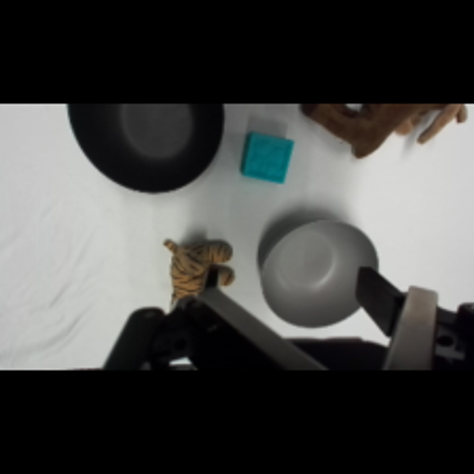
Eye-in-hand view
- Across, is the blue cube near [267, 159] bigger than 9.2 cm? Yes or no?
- no
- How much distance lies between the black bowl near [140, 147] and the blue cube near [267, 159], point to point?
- ~17.8 cm
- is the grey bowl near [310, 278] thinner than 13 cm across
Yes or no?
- no
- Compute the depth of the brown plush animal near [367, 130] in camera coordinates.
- ~33.5 cm
